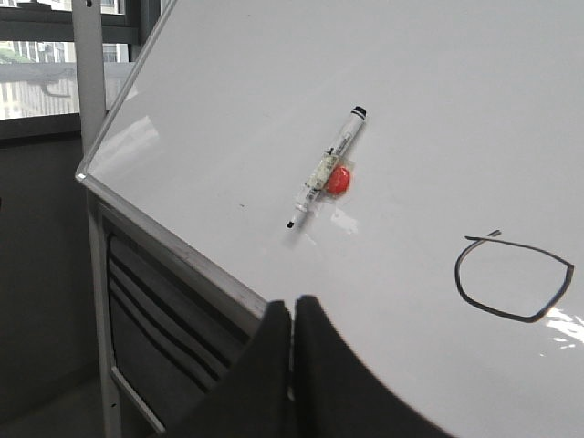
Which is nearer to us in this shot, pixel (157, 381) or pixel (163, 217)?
pixel (163, 217)

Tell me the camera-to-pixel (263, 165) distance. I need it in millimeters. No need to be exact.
503

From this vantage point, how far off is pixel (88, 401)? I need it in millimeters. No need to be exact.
1280

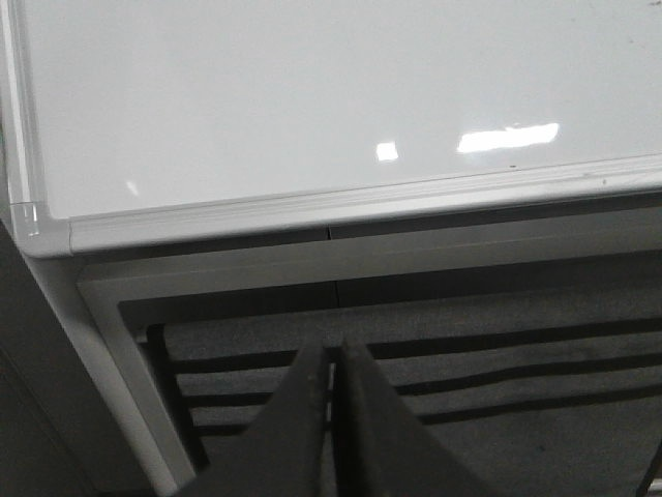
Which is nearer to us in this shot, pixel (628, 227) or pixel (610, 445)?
pixel (628, 227)

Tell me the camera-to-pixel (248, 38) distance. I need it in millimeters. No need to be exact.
266

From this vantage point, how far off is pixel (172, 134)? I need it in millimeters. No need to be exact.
272

